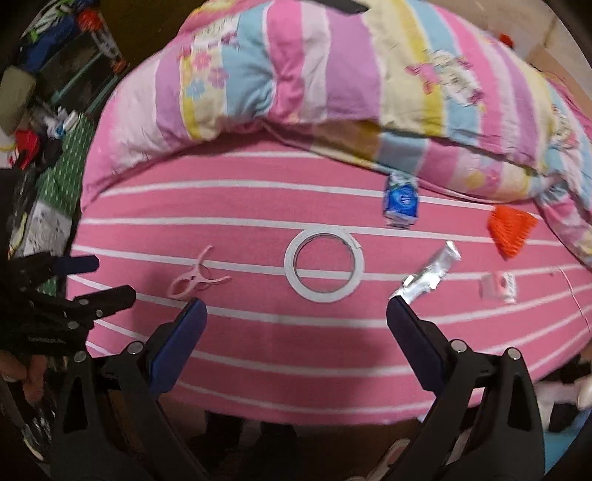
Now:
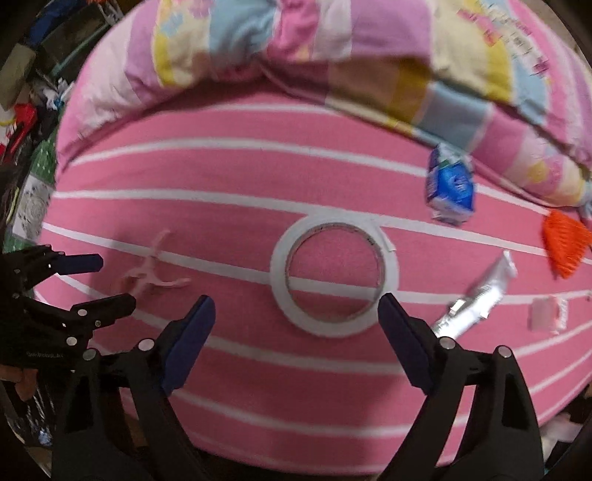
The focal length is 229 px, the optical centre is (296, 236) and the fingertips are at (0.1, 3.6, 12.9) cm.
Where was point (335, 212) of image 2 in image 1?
[321, 227]
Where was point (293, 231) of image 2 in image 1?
[296, 240]
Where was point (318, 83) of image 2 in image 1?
[305, 135]
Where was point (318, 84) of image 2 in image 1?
[305, 136]
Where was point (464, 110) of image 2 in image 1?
[407, 147]
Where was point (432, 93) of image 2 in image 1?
[383, 140]
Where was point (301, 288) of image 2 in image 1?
[305, 275]
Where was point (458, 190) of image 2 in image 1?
[403, 204]
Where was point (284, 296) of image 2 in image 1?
[295, 281]
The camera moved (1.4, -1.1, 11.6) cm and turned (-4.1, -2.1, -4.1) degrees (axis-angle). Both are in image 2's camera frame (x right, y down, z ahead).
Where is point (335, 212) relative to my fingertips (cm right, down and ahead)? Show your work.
Match in image 1: (321, 227)
Lens distortion: small
Without the rotation = (321, 227) rotated by (4.1, 2.1, 4.1) degrees = (331, 213)
Parallax in x = 331 − 335 = -4 px, too small to triangulate
Estimated depth ≈ 19.6 cm
Right of the camera = (x − centre x) × depth ÷ focal length = (335 − 296) × 19.6 ÷ 229 = 3.3 cm
Down from the camera = (y − centre y) × depth ÷ focal length = (212 − 236) × 19.6 ÷ 229 = -2.1 cm
Offset = (right, down, depth) − fingertips = (3.3, -2.1, 19.6) − (0.1, 3.6, 12.9) = (3.2, -5.7, 6.7) cm
Between the fingers? no
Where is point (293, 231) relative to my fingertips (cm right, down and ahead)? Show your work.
Match in image 1: (296, 240)
Lens distortion: small
Without the rotation = (296, 240) rotated by (4.1, 2.1, 4.1) degrees = (305, 224)
Parallax in x = 305 − 293 = 12 px
Pixels from centre = 305 − 296 = 9 px
Depth = (focal length × move right − pixels from centre × move ahead) ÷ parallax = (229 × 1.4 − 9 × 11.6) ÷ 12 = (320.6 − 104.4) ÷ 12 = 216.2 ÷ 12 = 18.0 cm
Right of the camera = (x − centre x) × depth ÷ focal length = (293 − 296) × 18.0 ÷ 229 = -0.2 cm
Down from the camera = (y − centre y) × depth ÷ focal length = (231 − 236) × 18.0 ÷ 229 = -0.4 cm
Offset = (right, down, depth) − fingertips = (-0.2, -0.4, 18.0) − (0.1, 3.6, 12.9) = (-0.3, -4.0, 5.1) cm
Between the fingers? no
